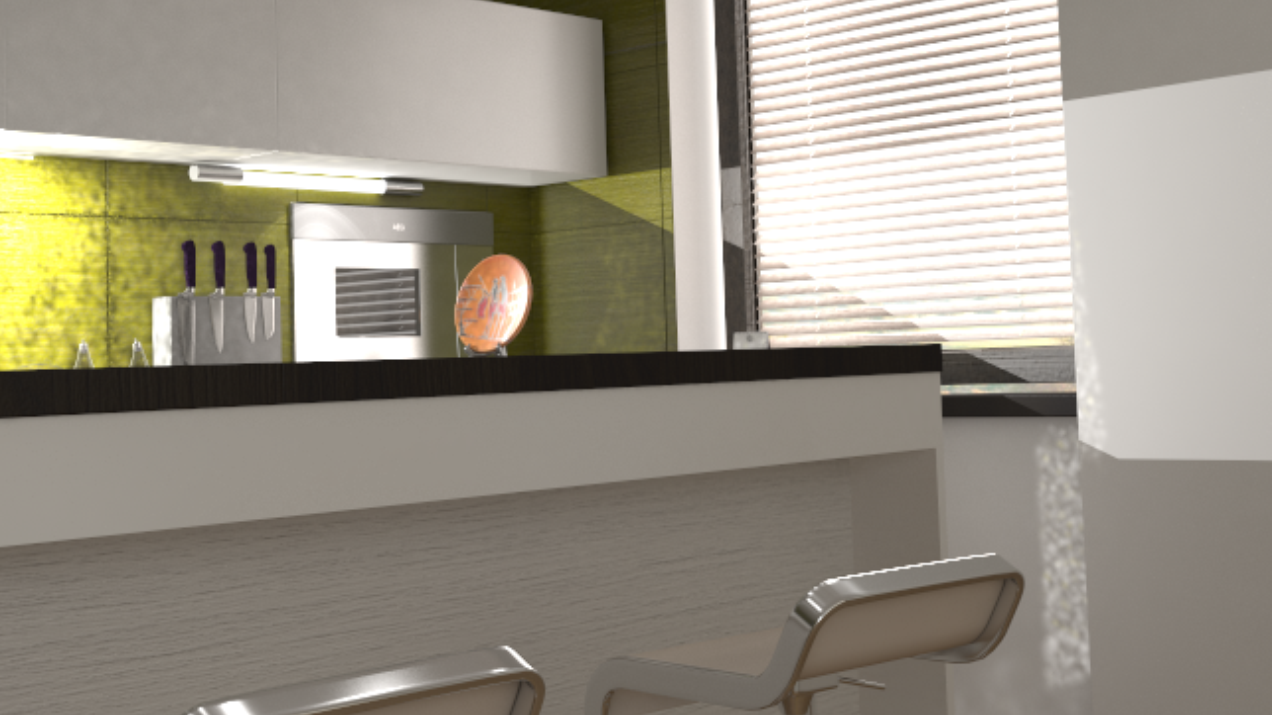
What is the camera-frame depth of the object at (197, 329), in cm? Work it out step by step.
Edge pixels: (151, 334), (283, 334)
Real size across the line of sight ≈ 30.8 cm
Size in the image = 283 - 151 = 132 px
Focal length ≈ 1750 px
Depth = focal length * real size / size in the image = 1750 * 30.8 / 132 = 408.3 cm
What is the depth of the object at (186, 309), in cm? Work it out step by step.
Edge pixels: (189, 239), (184, 362)
Real size across the line of sight ≈ 28.2 cm
Size in the image = sqrt((189 - 184)^2 + (362 - 239)^2) = 123 px
Depth = focal length * real size / size in the image = 1750 * 28.2 / 123 = 401.2 cm
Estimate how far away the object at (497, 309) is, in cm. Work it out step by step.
Edge pixels: (491, 255), (491, 352)
Real size across the line of sight ≈ 17.6 cm
Size in the image = 352 - 255 = 97 px
Depth = focal length * real size / size in the image = 1750 * 17.6 / 97 = 317.5 cm
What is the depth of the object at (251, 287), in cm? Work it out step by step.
Edge pixels: (250, 241), (250, 344)
Real size across the line of sight ≈ 24.4 cm
Size in the image = 344 - 241 = 103 px
Depth = focal length * real size / size in the image = 1750 * 24.4 / 103 = 414.6 cm
